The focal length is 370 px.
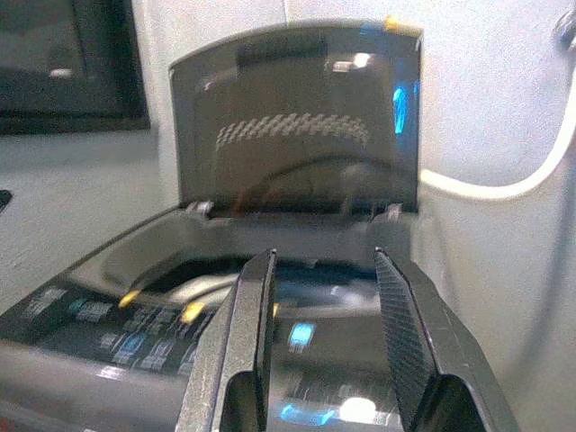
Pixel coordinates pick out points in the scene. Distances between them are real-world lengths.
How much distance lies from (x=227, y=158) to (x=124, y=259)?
24.8 centimetres

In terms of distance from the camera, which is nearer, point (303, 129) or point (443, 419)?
point (443, 419)

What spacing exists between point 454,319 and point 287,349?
0.23m

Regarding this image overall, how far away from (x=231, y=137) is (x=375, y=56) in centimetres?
27.9

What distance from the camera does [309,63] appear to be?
587 millimetres

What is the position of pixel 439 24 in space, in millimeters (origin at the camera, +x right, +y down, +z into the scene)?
(282, -349, 677)

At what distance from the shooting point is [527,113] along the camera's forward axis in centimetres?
66.4

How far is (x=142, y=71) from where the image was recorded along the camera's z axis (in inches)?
32.20

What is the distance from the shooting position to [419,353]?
0.07 m

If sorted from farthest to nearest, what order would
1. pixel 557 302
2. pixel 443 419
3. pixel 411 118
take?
pixel 557 302
pixel 411 118
pixel 443 419

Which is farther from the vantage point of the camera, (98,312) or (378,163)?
(378,163)

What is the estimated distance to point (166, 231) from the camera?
0.66 meters

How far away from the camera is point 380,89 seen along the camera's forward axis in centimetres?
56.0

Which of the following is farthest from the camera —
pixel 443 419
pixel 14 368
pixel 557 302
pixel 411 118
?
pixel 557 302

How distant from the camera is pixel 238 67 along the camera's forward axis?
2.029ft

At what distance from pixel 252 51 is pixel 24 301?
1.587ft

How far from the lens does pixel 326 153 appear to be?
24.06 inches

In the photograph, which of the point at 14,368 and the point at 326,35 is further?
the point at 326,35

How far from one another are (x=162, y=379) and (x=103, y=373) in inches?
2.25

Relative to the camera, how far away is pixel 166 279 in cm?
63.2

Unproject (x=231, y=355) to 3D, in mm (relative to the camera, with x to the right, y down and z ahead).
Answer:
(-11, 28, 70)

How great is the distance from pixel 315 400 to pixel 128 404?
14.8 centimetres

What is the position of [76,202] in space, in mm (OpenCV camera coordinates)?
(-411, -19, 705)
